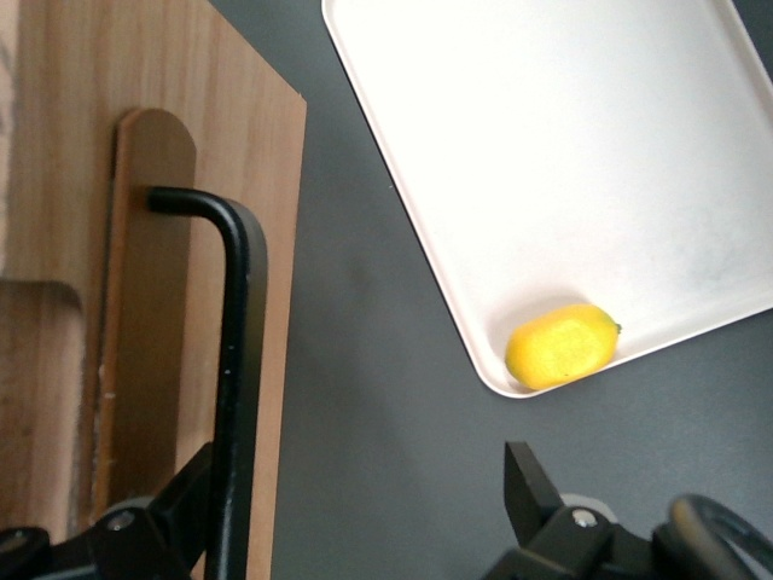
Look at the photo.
Q: In the real world, how wide is the small yellow lemon-like fruit at pixel (564, 344)?
(A) 9 cm (B) 5 cm (C) 15 cm (D) 3 cm
A: (B) 5 cm
Q: How long is the small yellow lemon-like fruit at pixel (564, 344) in actual size?
(A) 5 cm (B) 8 cm (C) 14 cm (D) 24 cm
A: (B) 8 cm
Q: At what distance from the camera does the small yellow lemon-like fruit at pixel (564, 344) appear?
(A) 129 cm (B) 65 cm (C) 33 cm (D) 16 cm
A: (C) 33 cm
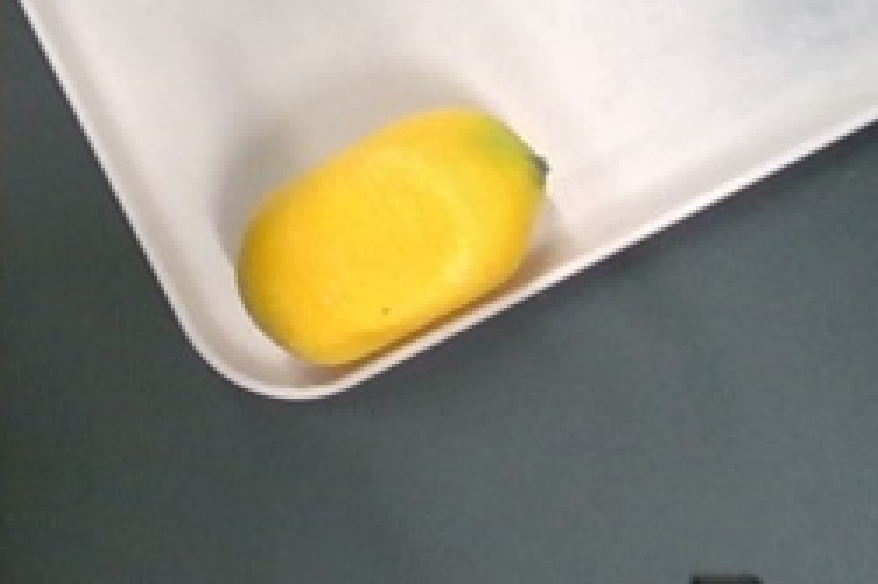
Q: At what distance from the camera does the small yellow lemon-like fruit at pixel (411, 222) appear?
(A) 50 cm (B) 33 cm
A: (B) 33 cm
